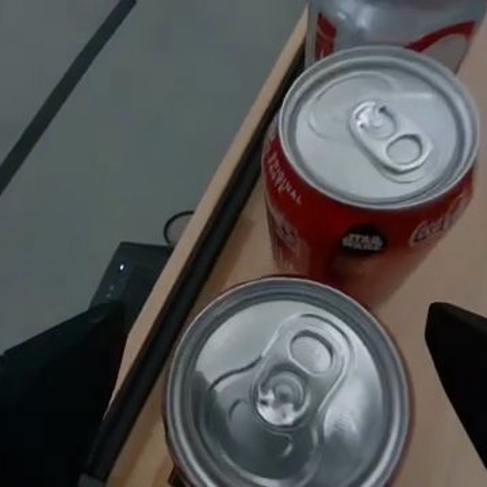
on the wrist cam picture how far up or down is the placed can at pixel (286, 387) from where the fingers aim
0.005m down
